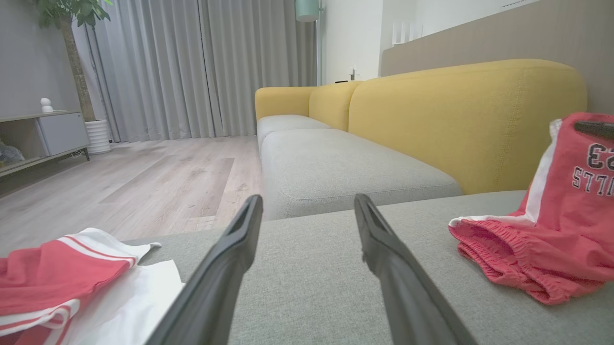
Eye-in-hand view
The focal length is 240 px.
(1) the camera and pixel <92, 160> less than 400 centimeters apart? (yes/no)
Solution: yes
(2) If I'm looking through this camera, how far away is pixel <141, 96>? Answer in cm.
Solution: Pixel <141, 96> sits about 306.0 centimeters away.
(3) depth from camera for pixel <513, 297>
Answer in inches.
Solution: It's 9.0 inches away.
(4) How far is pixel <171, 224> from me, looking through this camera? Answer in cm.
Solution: Its depth is about 111.9 centimeters.
